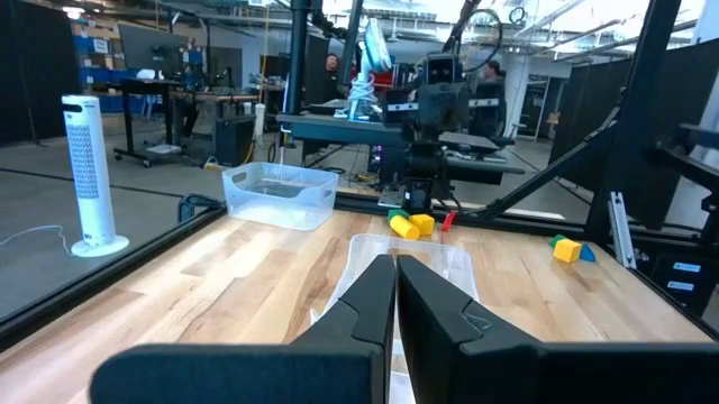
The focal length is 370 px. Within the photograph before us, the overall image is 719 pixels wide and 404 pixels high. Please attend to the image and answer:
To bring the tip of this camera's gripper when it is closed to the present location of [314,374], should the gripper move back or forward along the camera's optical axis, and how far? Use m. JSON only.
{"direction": "back", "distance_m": 0.074}

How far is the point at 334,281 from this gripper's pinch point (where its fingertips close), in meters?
0.39

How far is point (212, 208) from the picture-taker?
659 millimetres

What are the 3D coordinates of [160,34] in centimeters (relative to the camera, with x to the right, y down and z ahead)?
(-204.5, -173.6, 363.7)

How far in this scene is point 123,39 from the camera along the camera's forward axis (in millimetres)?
3415

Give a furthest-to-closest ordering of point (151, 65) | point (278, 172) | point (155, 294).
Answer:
point (151, 65) → point (278, 172) → point (155, 294)

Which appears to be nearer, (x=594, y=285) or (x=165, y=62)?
(x=594, y=285)

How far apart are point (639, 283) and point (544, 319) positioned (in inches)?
9.53

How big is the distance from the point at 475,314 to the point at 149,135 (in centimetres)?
545.9

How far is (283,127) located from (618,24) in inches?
171.67

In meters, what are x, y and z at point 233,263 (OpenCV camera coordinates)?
(-0.181, 0.080, 0.507)

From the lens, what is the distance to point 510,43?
4.21 m

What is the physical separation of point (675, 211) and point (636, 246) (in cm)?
275.7

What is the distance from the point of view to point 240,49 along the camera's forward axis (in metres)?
4.55

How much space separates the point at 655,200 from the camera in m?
2.89

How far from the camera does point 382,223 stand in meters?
0.71

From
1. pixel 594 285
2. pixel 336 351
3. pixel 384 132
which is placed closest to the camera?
pixel 336 351

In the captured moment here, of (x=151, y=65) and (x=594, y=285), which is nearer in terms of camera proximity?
(x=594, y=285)

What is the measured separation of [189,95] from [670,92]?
4611 mm

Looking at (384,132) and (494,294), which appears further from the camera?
(384,132)

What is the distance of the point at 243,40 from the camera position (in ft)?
14.79

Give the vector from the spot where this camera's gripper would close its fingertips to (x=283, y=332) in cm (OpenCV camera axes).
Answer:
(-9.2, 11.2, 26.6)

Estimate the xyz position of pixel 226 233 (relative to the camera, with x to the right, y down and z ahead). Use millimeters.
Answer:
(-223, 46, 594)

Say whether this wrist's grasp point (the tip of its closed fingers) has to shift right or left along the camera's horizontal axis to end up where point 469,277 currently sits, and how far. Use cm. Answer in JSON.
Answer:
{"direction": "right", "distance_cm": 14.5}

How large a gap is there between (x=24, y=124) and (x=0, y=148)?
33.2 centimetres

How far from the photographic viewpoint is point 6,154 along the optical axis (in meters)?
3.84

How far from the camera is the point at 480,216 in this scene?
2.427 feet
